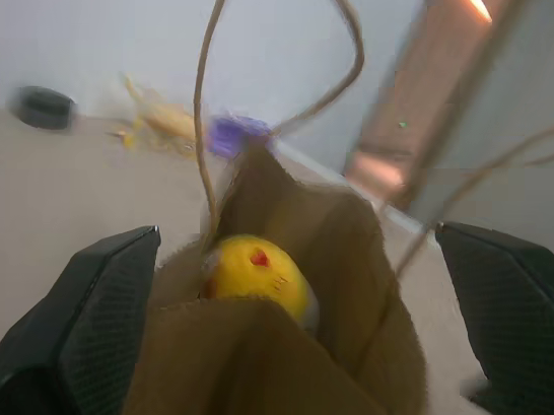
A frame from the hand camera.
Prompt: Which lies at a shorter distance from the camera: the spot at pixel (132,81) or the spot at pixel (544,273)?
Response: the spot at pixel (544,273)

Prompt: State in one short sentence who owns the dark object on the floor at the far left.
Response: I can't tell from the photo who owns it.

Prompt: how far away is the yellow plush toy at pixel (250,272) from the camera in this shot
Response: 199 mm

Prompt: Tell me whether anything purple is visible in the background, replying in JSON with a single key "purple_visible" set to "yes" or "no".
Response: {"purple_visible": "yes"}

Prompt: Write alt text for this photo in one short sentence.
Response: A robot gripper's view of an open brown bag with a rounded yellow and red object inside.

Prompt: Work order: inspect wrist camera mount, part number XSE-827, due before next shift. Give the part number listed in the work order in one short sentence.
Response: The part number is XSE-827.

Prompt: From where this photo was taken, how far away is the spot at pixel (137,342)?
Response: 82 mm

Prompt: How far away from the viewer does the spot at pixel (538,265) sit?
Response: 72 mm

